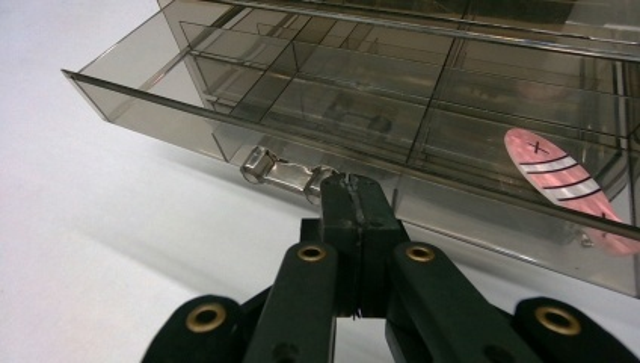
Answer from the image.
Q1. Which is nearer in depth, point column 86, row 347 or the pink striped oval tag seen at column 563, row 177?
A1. The pink striped oval tag seen at column 563, row 177.

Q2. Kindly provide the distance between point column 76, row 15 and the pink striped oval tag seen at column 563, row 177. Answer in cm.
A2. Straight line: 54.4 centimeters.

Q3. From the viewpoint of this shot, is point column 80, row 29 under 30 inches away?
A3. Yes

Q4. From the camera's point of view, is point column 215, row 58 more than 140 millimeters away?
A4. Yes

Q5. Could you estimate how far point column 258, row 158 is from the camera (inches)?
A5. Maybe 4.5 inches.

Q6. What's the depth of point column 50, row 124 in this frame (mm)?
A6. Approximately 280 millimeters.

